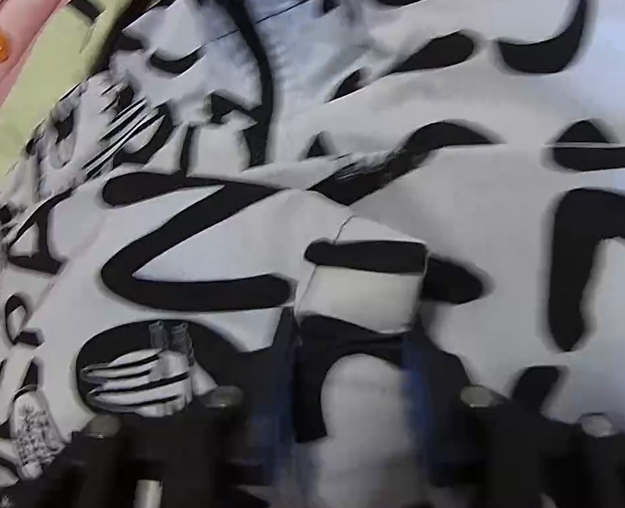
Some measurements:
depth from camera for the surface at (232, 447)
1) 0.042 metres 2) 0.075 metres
2

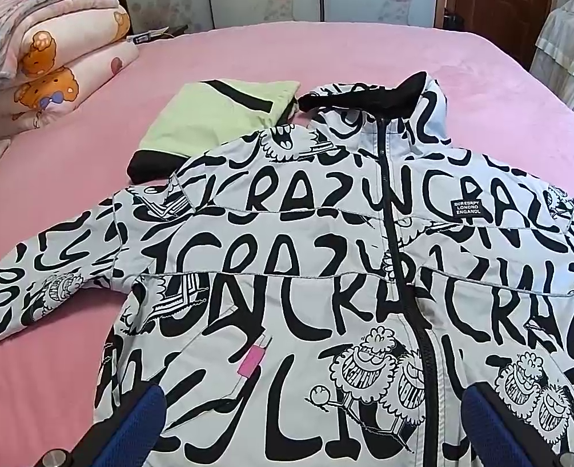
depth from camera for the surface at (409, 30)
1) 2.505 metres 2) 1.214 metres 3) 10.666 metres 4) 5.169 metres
2

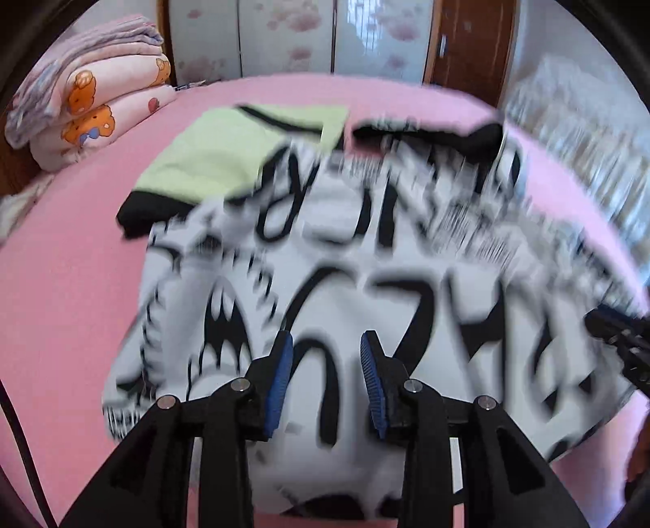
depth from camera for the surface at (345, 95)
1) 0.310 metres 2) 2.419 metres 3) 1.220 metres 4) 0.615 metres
4

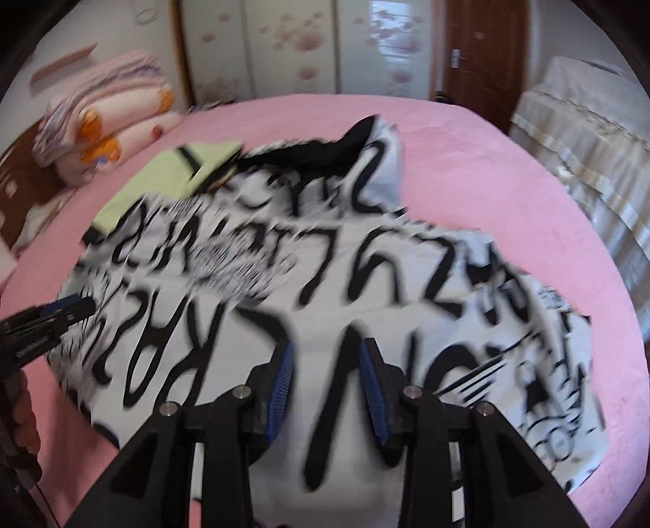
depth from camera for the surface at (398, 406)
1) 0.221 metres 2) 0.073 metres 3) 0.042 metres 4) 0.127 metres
2

